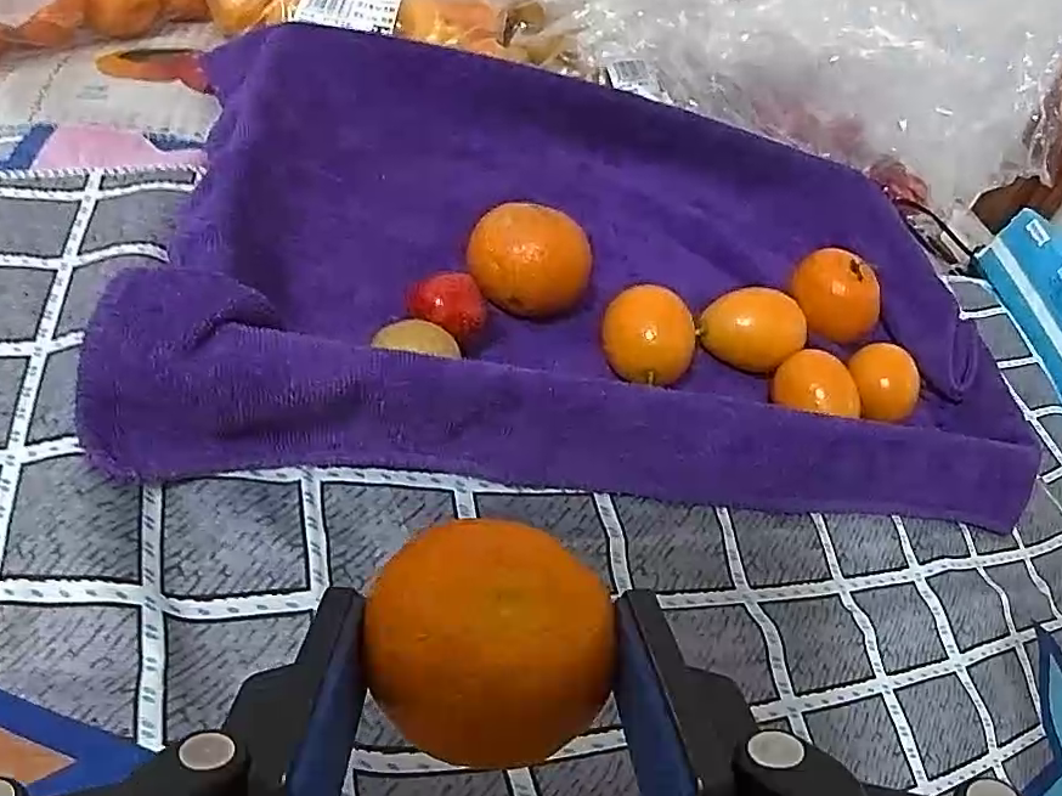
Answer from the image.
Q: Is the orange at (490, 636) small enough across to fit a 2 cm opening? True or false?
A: False.
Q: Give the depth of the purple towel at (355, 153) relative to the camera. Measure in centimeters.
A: About 28.1 cm.
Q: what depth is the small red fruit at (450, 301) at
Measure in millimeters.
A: About 217 mm.
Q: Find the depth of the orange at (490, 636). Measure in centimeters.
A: About 10.0 cm.
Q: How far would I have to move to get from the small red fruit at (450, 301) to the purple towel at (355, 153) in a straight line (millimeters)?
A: About 105 mm.
